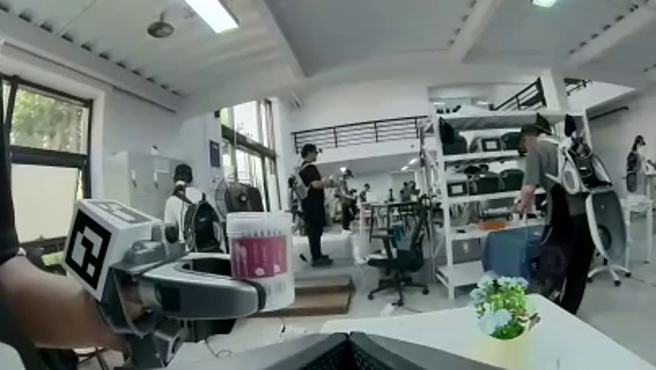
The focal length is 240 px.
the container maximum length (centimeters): 7.4
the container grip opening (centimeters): 4.7
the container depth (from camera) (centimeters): 17.9
